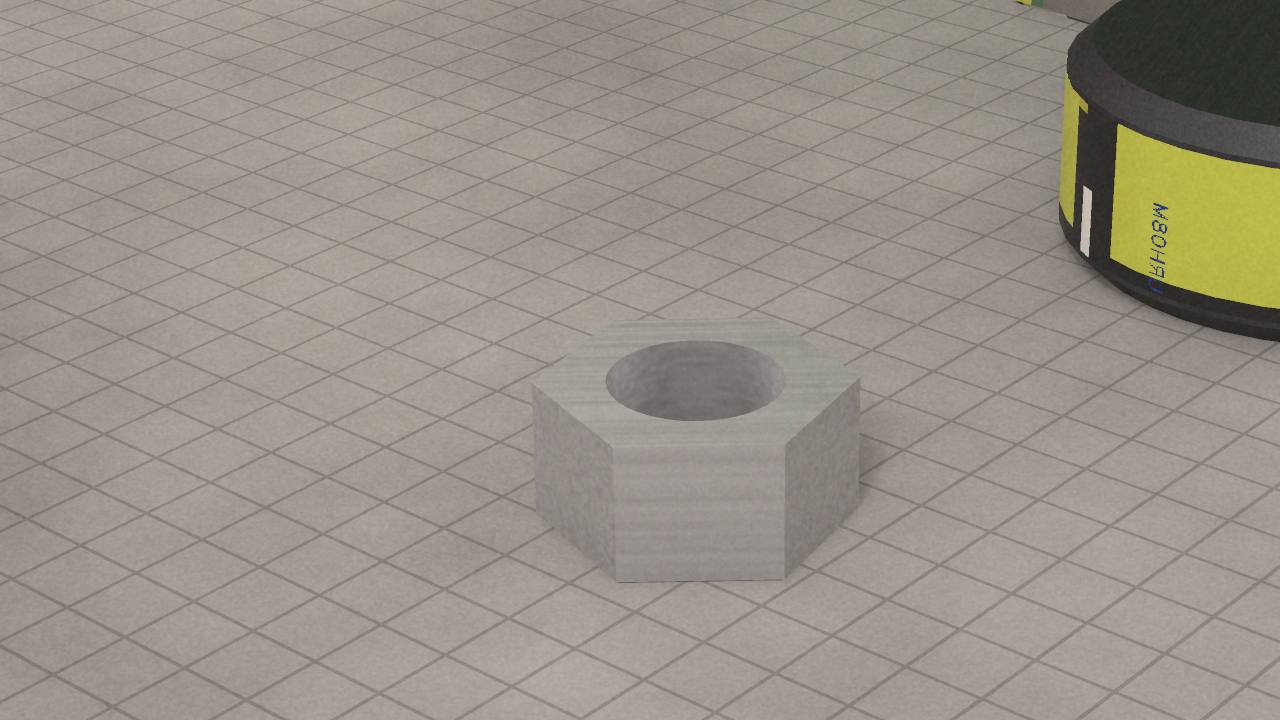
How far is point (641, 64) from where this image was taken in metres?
0.56

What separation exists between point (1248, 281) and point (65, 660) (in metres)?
0.19

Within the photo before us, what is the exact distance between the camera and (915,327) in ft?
1.50

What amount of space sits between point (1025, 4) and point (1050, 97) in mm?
51

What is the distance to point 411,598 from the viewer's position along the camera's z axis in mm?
385

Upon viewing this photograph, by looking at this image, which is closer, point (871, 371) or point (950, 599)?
point (950, 599)

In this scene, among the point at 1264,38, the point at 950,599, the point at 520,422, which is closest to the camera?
the point at 950,599

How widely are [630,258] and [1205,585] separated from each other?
0.13 m

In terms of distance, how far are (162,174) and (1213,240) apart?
0.19 m

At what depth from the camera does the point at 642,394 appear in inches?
16.03

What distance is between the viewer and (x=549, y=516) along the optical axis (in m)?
0.40

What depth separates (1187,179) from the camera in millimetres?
442

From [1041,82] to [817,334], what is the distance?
0.388 feet

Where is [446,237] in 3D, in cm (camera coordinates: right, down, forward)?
(-3.2, -2.1, 49.1)

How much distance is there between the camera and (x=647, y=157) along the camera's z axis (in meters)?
0.52

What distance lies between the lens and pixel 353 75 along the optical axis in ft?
1.84

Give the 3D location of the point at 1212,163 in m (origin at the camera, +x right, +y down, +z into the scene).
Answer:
(0.086, -0.029, 0.438)

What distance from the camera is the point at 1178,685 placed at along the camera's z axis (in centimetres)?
36.3

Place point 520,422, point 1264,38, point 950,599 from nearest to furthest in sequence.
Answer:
point 950,599 → point 520,422 → point 1264,38

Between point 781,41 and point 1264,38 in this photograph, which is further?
point 781,41

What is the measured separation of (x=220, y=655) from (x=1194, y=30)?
0.645ft

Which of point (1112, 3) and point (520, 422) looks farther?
point (1112, 3)

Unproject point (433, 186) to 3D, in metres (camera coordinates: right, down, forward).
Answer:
(-0.036, -0.030, 0.511)
